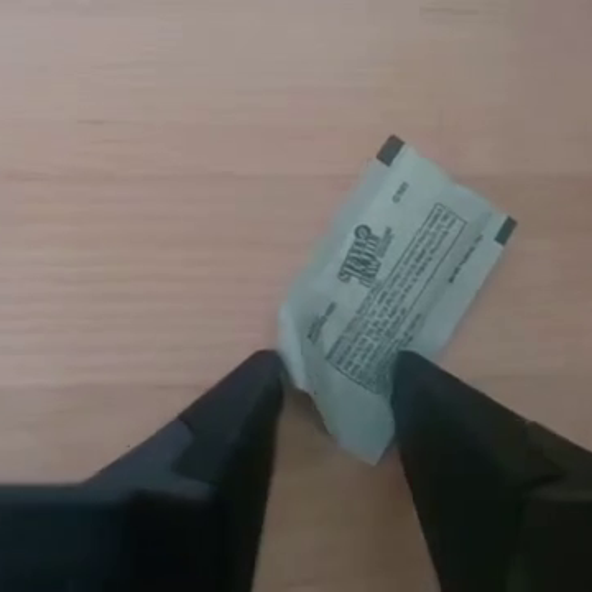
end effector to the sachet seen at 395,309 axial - 6 millimetres
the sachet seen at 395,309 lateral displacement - 12 millimetres right
